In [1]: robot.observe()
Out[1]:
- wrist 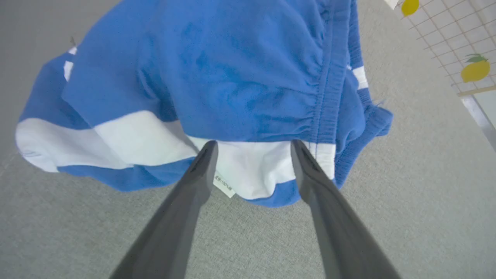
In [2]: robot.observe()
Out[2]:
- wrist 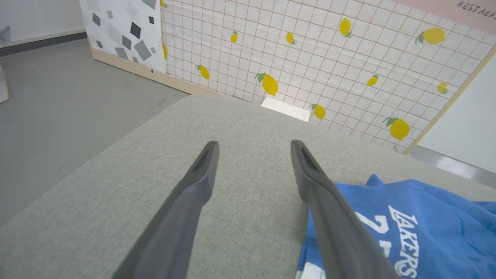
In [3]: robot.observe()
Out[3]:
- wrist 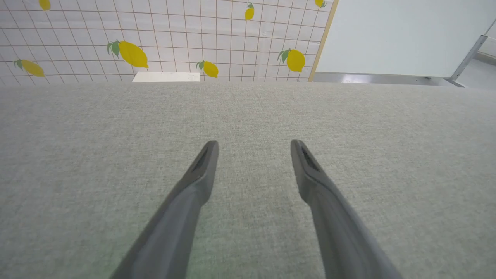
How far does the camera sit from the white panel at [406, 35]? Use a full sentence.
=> The distance between the camera and the white panel at [406, 35] comes out to 94.2cm.
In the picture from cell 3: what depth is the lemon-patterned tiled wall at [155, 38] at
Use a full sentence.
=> The camera is separated from the lemon-patterned tiled wall at [155, 38] by 60.2cm.
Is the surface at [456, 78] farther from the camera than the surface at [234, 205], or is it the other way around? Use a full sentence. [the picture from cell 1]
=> Of the surface at [456, 78] and the surface at [234, 205], the camera is farther from the surface at [456, 78].
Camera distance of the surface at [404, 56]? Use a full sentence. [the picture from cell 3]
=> Seen from the camera, the surface at [404, 56] lies at a depth of 102.8cm.
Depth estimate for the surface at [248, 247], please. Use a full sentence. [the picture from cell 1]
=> The photo places the surface at [248, 247] at a depth of 15.9cm.
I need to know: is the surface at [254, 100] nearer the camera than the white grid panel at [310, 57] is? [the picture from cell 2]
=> no
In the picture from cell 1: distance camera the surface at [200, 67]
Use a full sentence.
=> The range from the camera to the surface at [200, 67] is 13.3cm.
